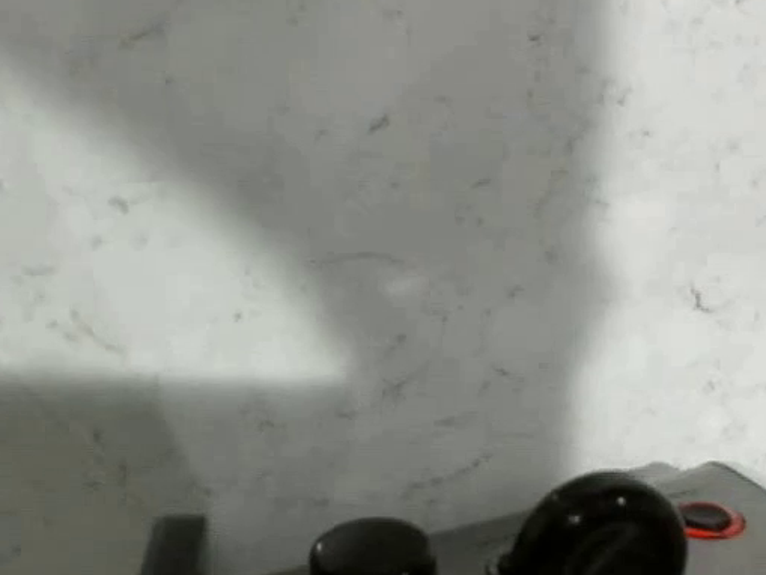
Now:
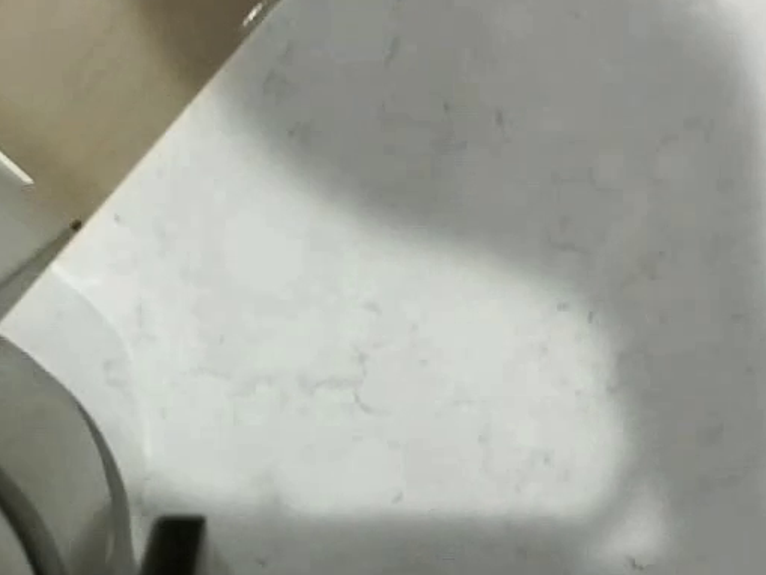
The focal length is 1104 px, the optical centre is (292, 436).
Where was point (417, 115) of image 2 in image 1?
out of view
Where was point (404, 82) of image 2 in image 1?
out of view
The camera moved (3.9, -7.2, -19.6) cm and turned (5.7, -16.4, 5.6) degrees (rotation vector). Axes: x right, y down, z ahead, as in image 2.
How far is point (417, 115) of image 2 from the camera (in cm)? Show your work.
Same point in image 1: out of view, so can't triangulate
Estimated depth ≈ 38.3 cm
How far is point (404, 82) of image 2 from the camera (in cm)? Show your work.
Same point in image 1: out of view, so can't triangulate
Estimated depth ≈ 38.0 cm
